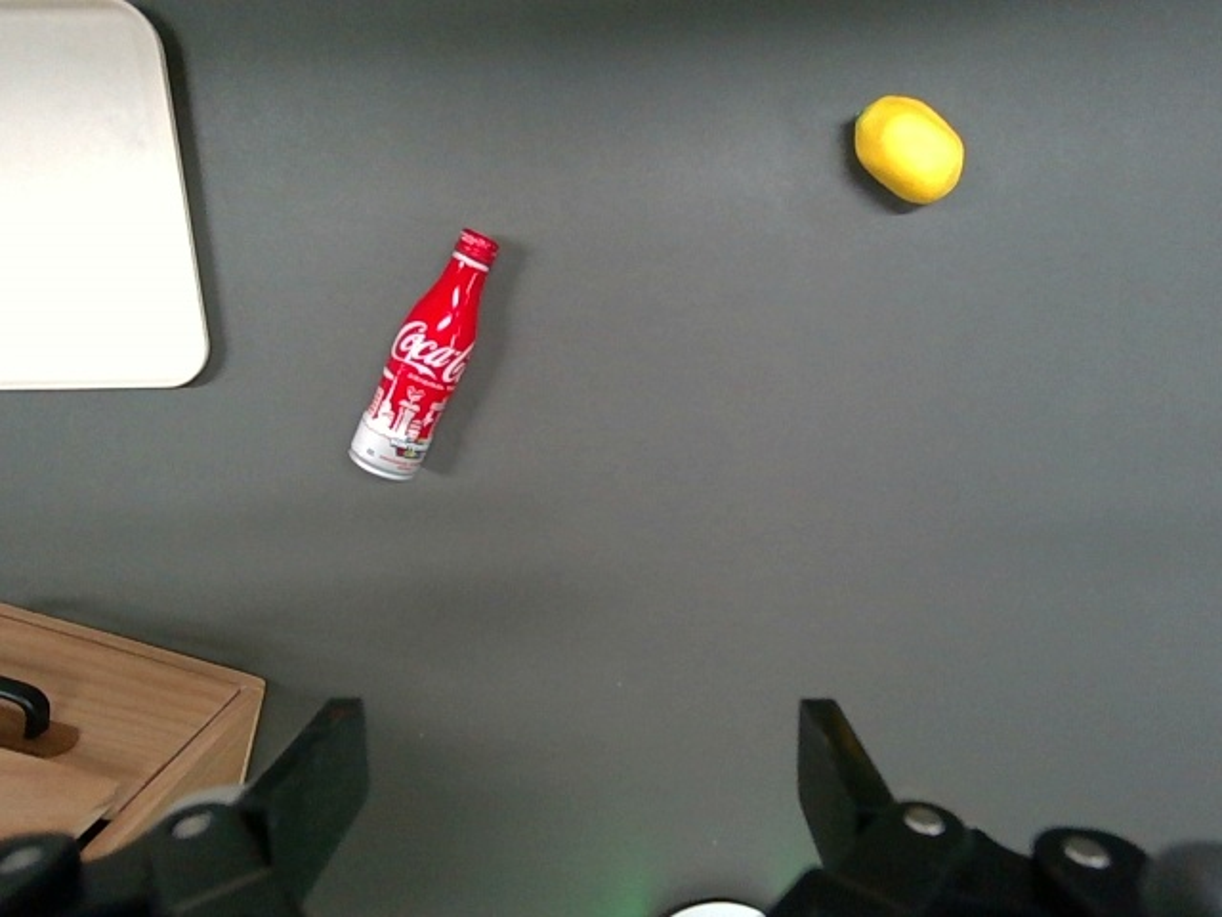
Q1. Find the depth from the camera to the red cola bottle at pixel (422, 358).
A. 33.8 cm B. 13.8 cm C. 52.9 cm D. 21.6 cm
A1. C. 52.9 cm

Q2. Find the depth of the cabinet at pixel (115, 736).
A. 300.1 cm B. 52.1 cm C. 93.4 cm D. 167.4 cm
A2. B. 52.1 cm

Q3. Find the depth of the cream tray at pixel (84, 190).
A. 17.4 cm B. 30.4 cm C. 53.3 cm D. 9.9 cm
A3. C. 53.3 cm

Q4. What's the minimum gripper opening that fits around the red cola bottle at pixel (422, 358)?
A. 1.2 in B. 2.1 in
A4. B. 2.1 in

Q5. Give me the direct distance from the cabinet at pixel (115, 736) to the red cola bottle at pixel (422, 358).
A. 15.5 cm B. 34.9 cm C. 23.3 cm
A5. B. 34.9 cm

